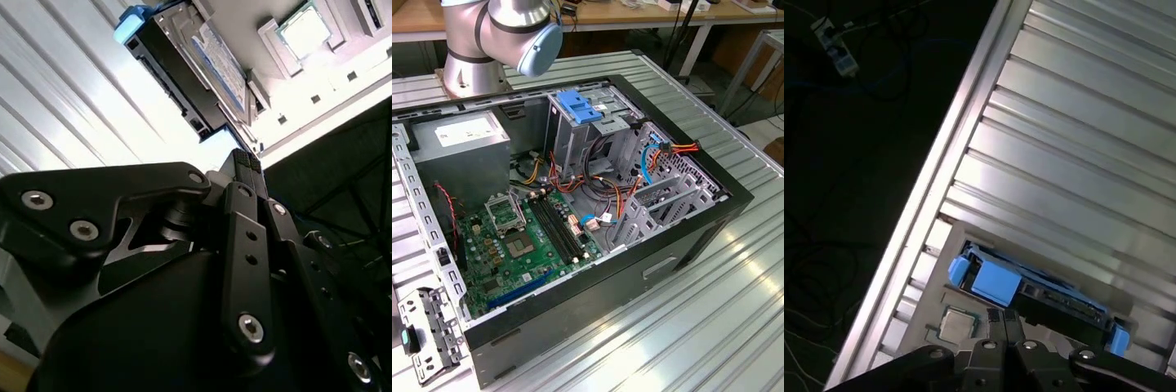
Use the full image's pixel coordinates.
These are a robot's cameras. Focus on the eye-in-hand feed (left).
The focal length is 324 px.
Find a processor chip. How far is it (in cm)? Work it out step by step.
Position in the image: (309, 25)
Edges: (294, 16), (316, 49)
Size in pixels = sqrt((316 - 294)**2 + (49 - 16)**2) = 40 px
Actual size ~ 3.4 cm
Depth = focal length * actual size / size in pixels = 324 * 3.4 / 40 = 27.5 cm
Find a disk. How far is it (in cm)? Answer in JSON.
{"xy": [207, 69], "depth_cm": 19.8}
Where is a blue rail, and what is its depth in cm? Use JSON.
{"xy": [135, 21], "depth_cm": 15.4}
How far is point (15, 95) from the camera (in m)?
0.348
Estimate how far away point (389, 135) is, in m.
1.154
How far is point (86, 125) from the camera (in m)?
0.364
